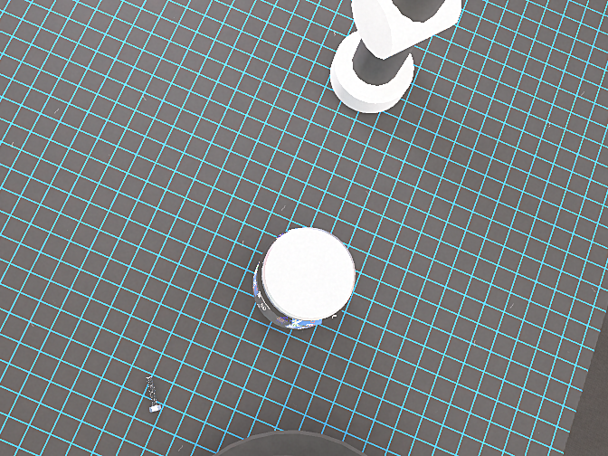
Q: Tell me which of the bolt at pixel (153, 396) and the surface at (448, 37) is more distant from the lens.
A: The surface at (448, 37)
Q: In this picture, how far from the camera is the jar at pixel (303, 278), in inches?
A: Around 21.1 inches
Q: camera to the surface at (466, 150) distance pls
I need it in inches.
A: Around 27.3 inches
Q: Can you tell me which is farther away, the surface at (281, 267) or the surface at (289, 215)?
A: The surface at (289, 215)
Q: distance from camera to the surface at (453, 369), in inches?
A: Around 25.4 inches
